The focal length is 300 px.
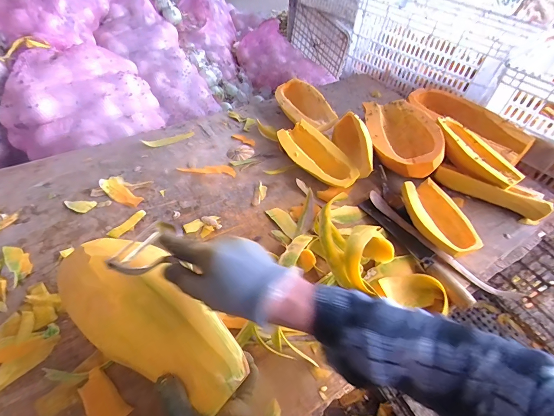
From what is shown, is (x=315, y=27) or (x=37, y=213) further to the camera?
(x=315, y=27)

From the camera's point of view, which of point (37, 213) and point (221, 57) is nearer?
point (37, 213)

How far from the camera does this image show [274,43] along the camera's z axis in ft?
5.060

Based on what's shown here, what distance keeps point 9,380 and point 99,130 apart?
619mm

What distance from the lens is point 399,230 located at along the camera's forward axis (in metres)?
0.581

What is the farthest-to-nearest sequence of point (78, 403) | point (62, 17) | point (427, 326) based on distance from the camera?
1. point (62, 17)
2. point (78, 403)
3. point (427, 326)

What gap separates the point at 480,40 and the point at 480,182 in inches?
20.62

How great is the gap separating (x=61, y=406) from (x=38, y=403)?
2.8 centimetres

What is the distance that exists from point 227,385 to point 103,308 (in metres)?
0.159

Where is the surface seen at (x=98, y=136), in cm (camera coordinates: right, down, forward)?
(-47.1, -19.0, 78.4)

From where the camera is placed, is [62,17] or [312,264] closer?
[312,264]

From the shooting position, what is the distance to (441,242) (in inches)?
20.65

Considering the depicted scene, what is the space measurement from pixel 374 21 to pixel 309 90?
1.489 ft

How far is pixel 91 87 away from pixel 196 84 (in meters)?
0.432

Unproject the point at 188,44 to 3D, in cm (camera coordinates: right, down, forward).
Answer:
(-41.7, -76.7, 139.8)

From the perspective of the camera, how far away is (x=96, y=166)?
65.6 cm

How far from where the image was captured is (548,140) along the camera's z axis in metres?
0.822

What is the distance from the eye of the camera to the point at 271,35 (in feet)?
5.074

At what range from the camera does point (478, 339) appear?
0.891ft

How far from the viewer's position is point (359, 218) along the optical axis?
23.83 inches

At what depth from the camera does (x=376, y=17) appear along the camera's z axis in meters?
1.007

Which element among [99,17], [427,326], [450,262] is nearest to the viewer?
[427,326]

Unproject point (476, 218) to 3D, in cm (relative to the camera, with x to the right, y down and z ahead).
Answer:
(42.2, 2.2, 62.8)
